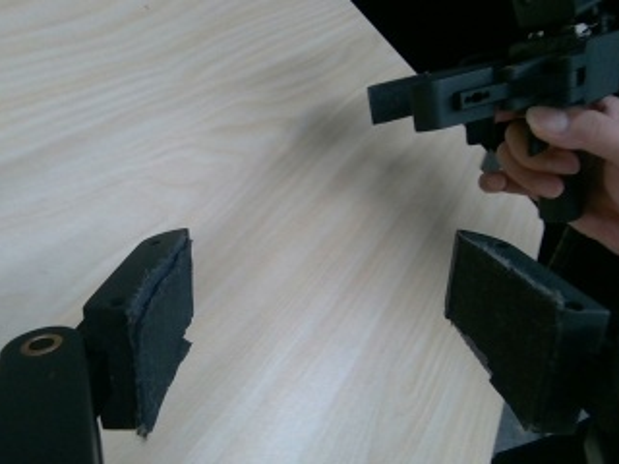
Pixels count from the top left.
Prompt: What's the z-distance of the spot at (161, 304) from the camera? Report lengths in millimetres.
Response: 79 mm

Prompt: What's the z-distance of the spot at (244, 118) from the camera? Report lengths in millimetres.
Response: 268 mm

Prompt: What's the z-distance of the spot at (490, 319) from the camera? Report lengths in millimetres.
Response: 87 mm

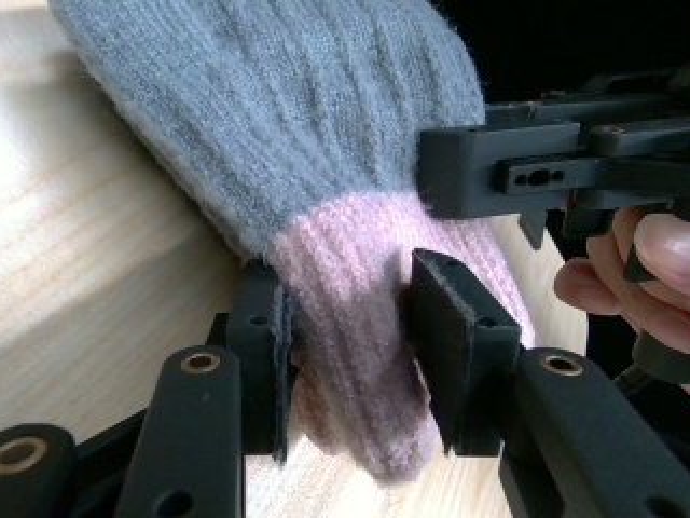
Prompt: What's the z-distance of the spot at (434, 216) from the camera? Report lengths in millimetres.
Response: 129 mm

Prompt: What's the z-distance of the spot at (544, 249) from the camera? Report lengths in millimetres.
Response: 301 mm

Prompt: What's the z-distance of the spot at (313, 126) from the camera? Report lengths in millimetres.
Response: 101 mm

